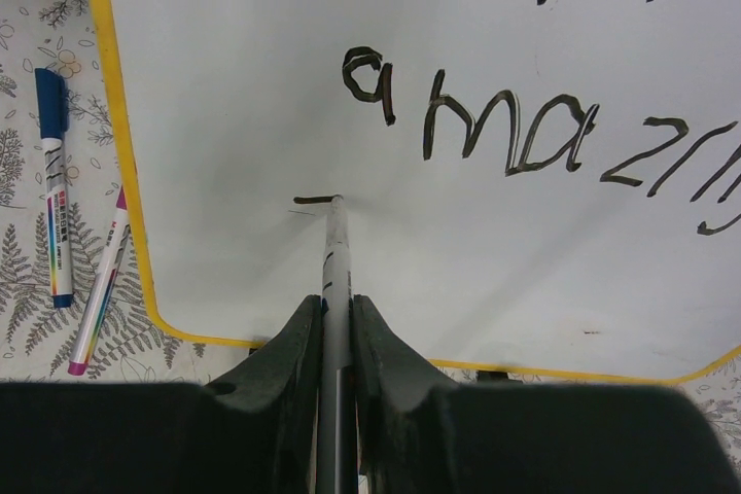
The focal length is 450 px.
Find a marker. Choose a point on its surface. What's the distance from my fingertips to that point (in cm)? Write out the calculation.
Where the fingertips would meet: at (337, 307), depth ≈ 14.9 cm
Marker: at (48, 81), depth ≈ 26.1 cm
Ahead = object depth − fingertip depth = 26.1 − 14.9 = 11.2 cm
Right of the fingertips ≈ -17.2 cm
Down from the fingertips ≈ -11.9 cm
Distance = √(ahead² + right² + down²) = √(11.2² + (-17.2)² + (-11.9)²) = 23.7 cm
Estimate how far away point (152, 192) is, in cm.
17.5
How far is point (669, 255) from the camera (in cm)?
20.7
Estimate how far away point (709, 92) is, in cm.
15.0
